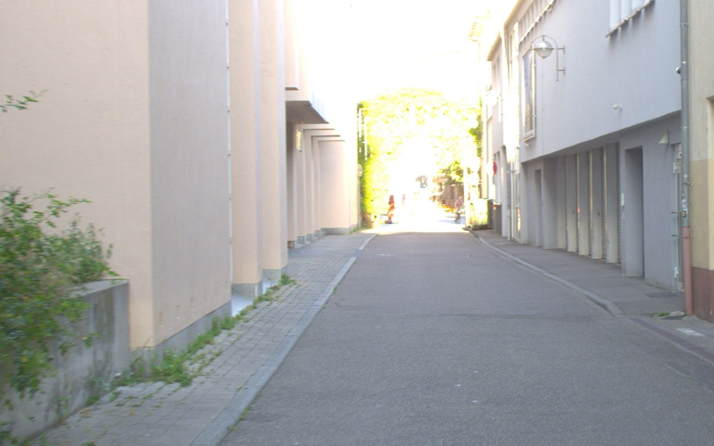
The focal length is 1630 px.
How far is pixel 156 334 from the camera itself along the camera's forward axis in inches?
519

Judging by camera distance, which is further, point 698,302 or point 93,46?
point 698,302

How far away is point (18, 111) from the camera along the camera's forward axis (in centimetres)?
1318

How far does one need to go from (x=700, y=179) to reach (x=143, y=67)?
34.6 feet

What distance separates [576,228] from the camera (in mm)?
46264

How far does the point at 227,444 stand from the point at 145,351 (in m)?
3.26

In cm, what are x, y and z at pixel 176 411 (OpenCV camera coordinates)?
(-125, 130, 1128)

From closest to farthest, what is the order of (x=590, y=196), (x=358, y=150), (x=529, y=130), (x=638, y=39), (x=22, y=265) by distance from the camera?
(x=22, y=265), (x=638, y=39), (x=590, y=196), (x=529, y=130), (x=358, y=150)

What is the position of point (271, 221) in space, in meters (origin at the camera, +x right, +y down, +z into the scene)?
(-1.21, -0.02, 22.92)

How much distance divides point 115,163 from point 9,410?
457 centimetres

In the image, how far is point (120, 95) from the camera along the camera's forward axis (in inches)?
518

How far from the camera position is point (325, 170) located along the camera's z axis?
56095mm

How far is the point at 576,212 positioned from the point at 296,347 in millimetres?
30524

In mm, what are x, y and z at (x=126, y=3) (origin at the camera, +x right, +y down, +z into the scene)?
(-1852, -1761, 13123)

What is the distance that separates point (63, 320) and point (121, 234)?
3119 millimetres

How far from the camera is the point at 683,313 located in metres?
21.8

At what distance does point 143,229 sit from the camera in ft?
43.3

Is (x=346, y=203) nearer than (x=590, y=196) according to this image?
No

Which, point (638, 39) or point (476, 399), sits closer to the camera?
point (476, 399)

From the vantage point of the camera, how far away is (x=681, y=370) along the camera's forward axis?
15.1 metres

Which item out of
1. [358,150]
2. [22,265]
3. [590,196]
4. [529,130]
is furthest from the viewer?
[358,150]

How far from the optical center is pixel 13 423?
8.99 m

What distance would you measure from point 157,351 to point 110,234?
102cm
